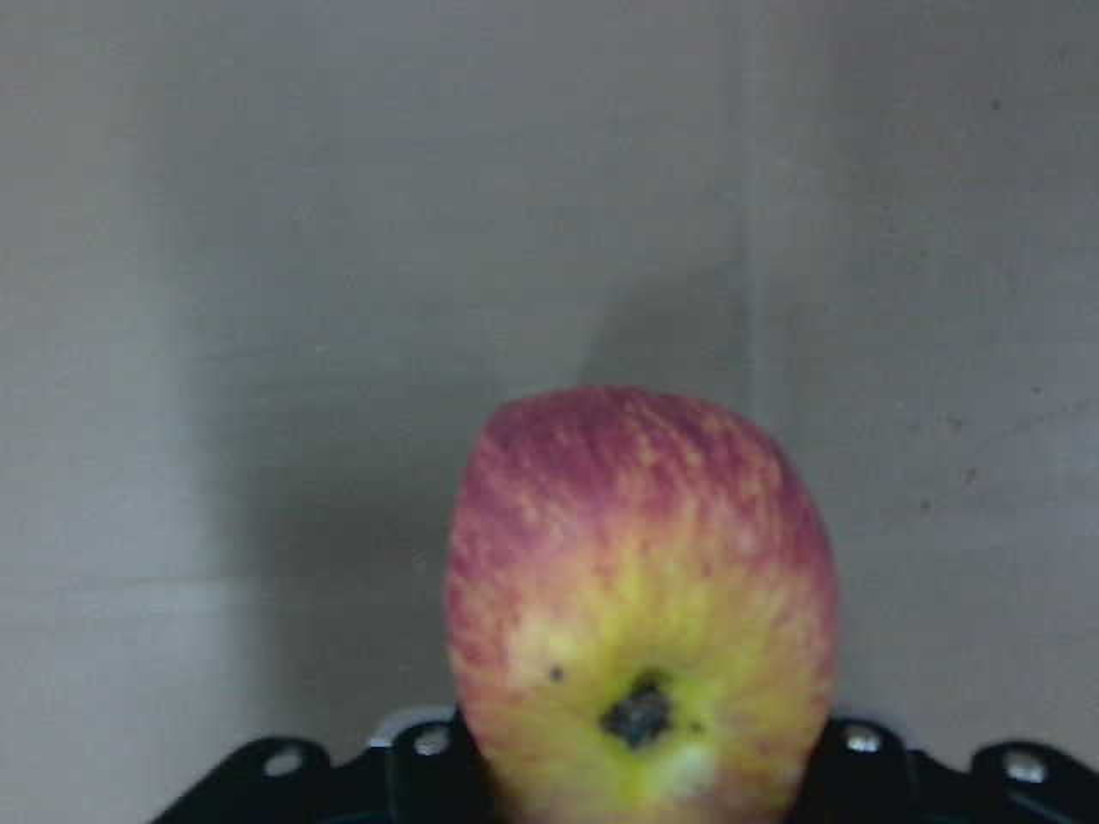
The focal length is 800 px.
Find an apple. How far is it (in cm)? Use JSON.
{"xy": [643, 625], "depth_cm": 10.3}
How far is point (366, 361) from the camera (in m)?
0.201
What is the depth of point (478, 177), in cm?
19.3
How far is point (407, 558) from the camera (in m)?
0.210
